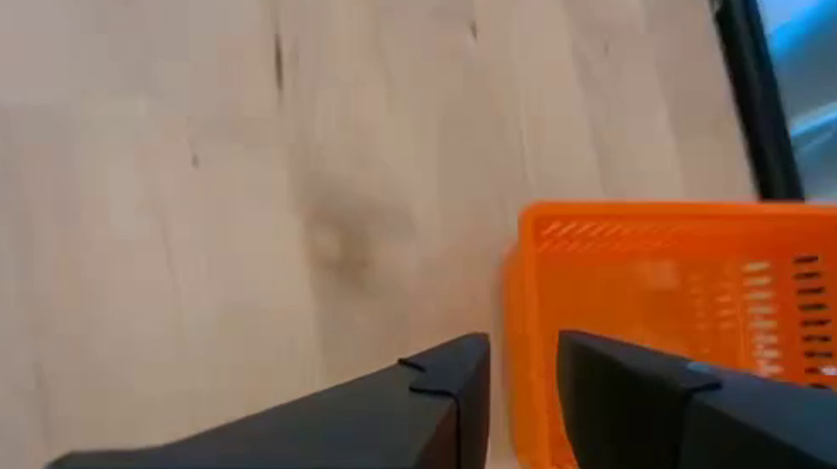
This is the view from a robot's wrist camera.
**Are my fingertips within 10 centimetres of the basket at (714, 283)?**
No.

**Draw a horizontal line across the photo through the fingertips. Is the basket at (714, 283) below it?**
No.

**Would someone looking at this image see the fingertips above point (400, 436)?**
Yes.

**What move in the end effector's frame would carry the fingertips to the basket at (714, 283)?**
12.7 centimetres right, 5.9 centimetres down, 18.6 centimetres forward.

